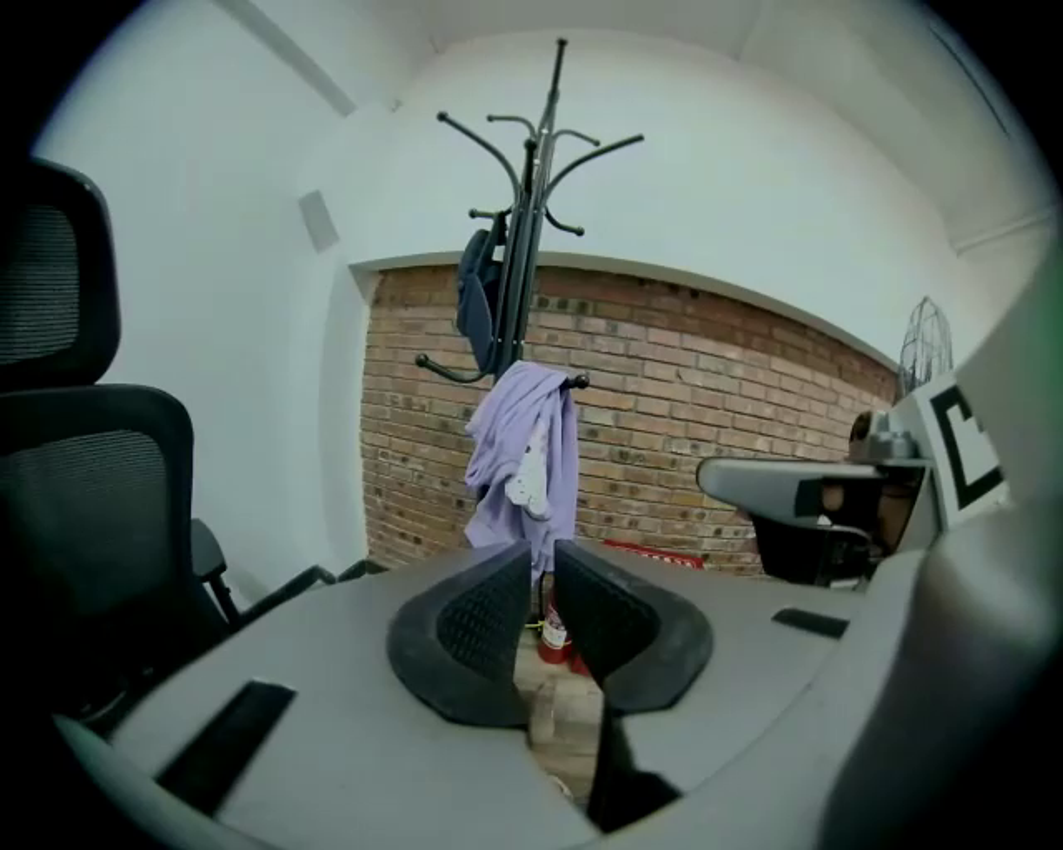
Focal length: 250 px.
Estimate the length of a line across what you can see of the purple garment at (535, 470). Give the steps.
Physical size ≈ 17.4 cm
Edges: (467, 470), (577, 470)
Size in pixels = 577 − 467 = 110 px
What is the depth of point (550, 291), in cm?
78.2
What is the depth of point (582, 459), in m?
0.822
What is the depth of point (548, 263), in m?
0.704
